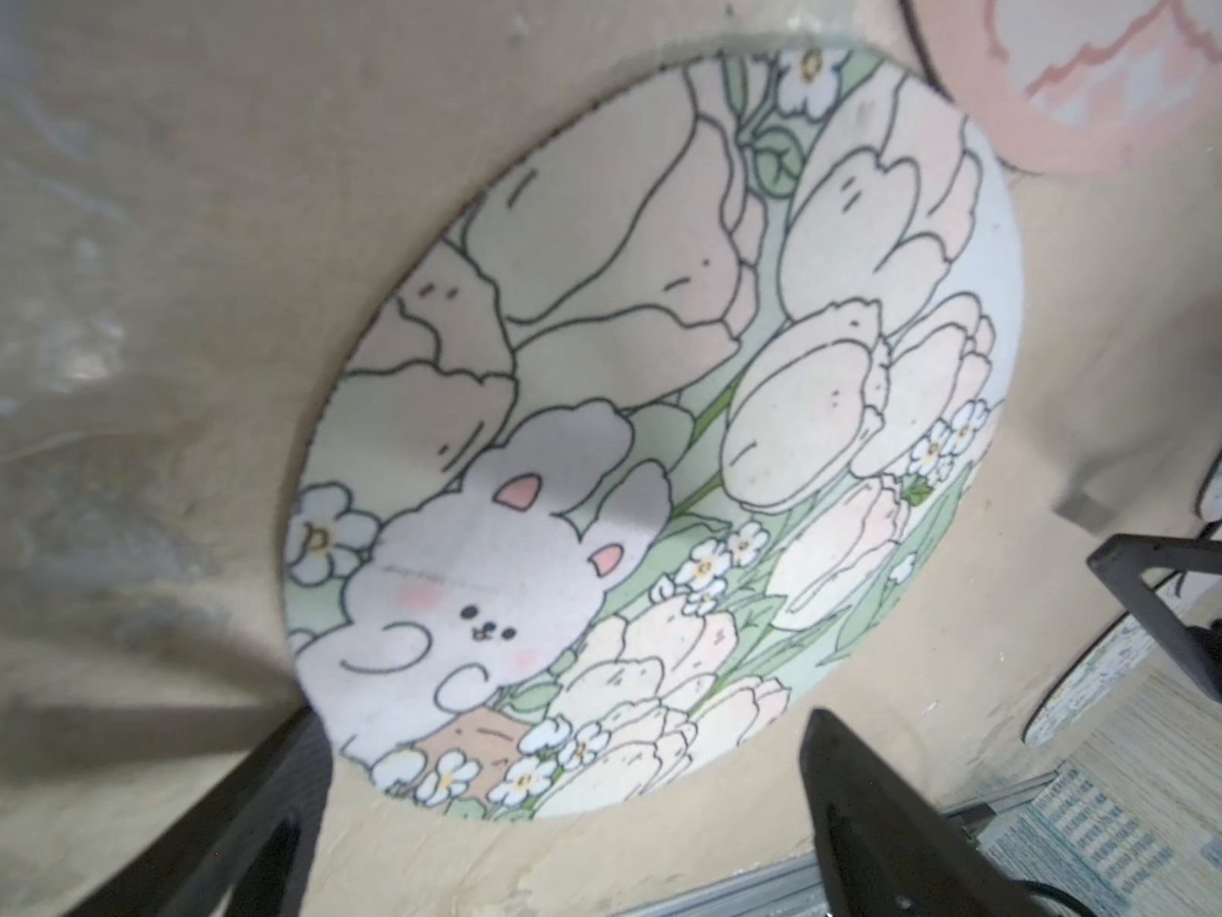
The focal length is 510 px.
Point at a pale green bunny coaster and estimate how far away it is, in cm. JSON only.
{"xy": [651, 437], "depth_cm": 9.7}
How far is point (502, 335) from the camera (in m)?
0.076
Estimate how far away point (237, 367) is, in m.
0.064
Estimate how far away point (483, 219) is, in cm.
6.8
